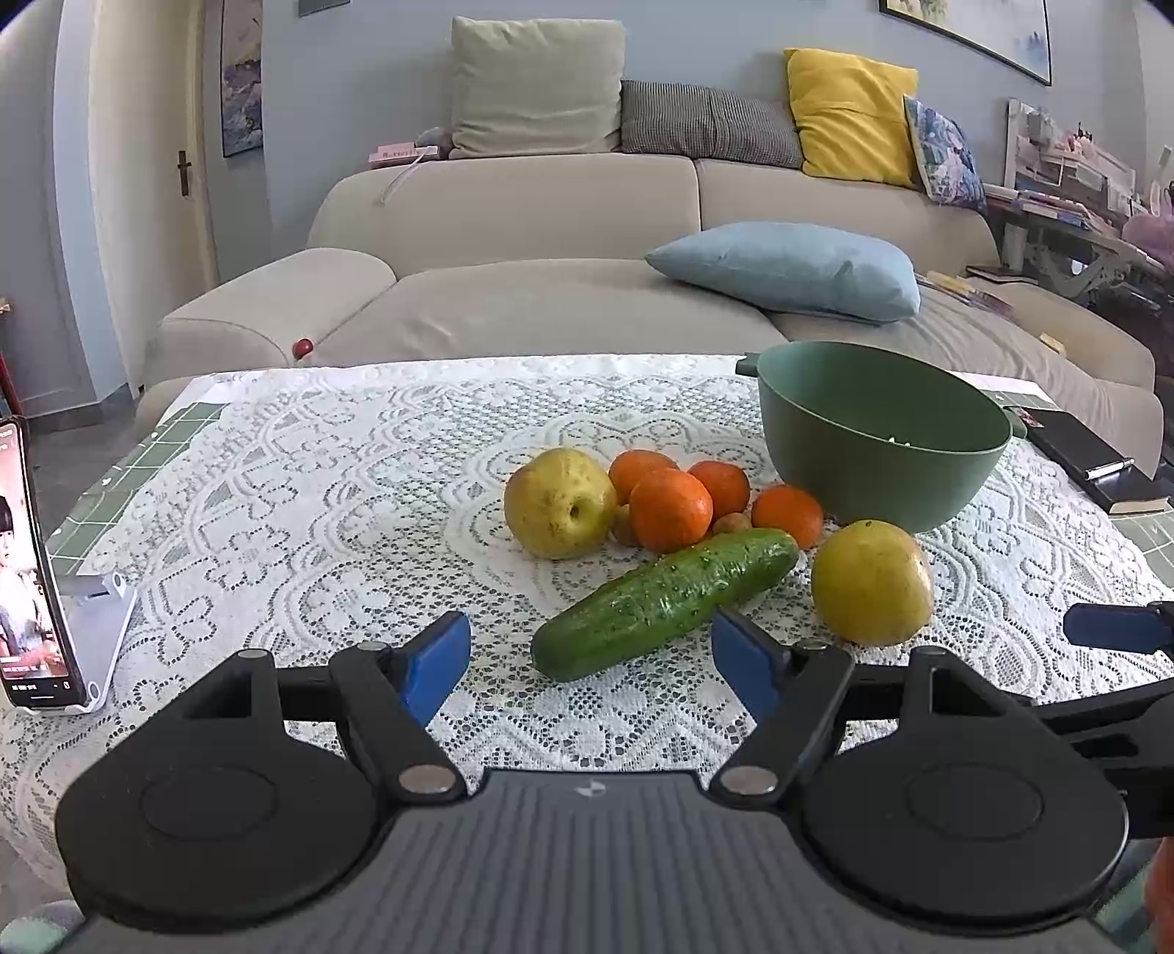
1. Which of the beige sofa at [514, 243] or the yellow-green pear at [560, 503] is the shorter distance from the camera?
The yellow-green pear
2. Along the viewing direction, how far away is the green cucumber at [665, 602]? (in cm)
24.7 cm
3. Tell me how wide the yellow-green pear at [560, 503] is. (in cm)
6.1 cm
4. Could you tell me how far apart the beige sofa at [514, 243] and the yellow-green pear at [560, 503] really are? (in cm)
111.5 cm
